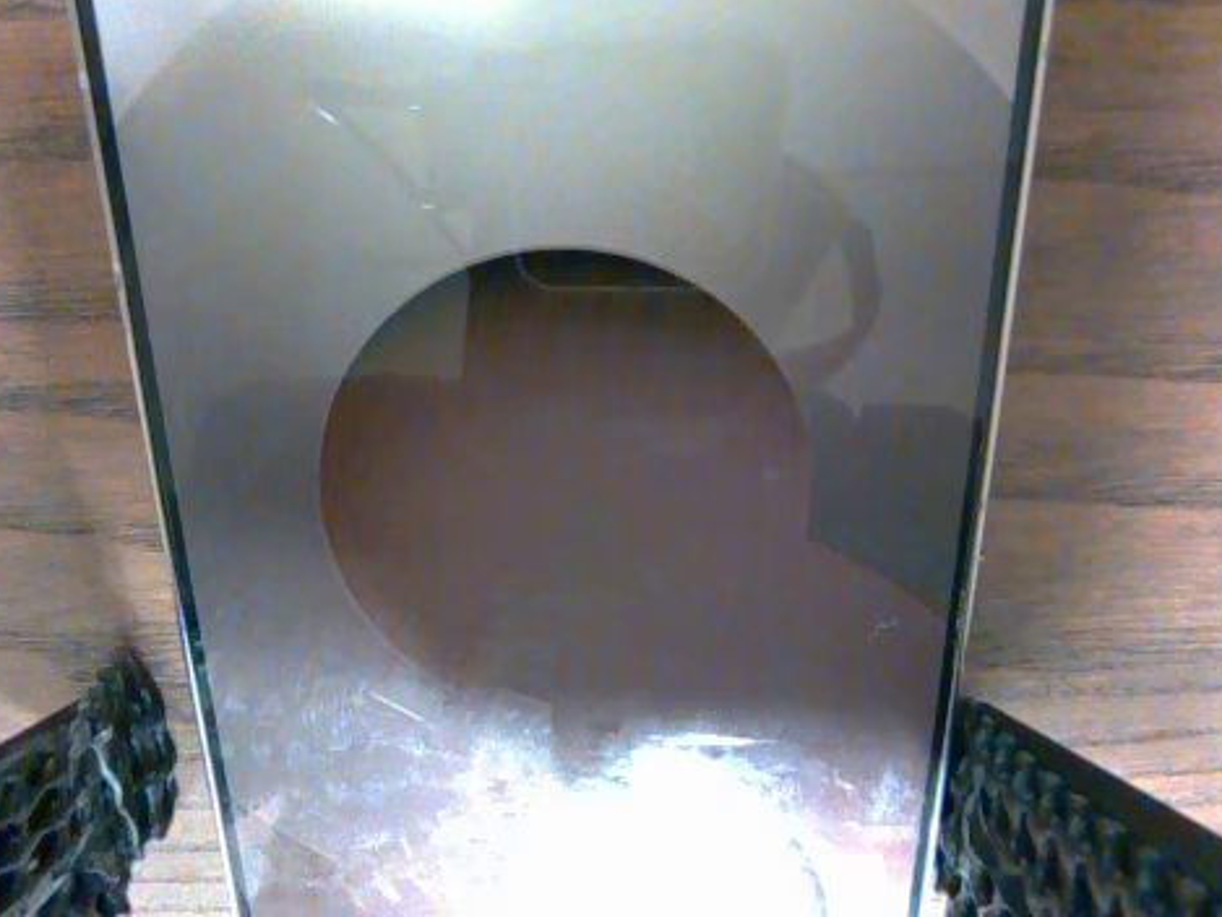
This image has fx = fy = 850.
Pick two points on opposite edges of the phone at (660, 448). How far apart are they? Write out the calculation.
Physical span: about 8.1 cm
Endpoints: (149, 448), (991, 448)
Span in pixels = 991 - 149 = 842 px
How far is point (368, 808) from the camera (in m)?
0.092
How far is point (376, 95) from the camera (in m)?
0.070
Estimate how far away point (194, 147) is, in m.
0.072
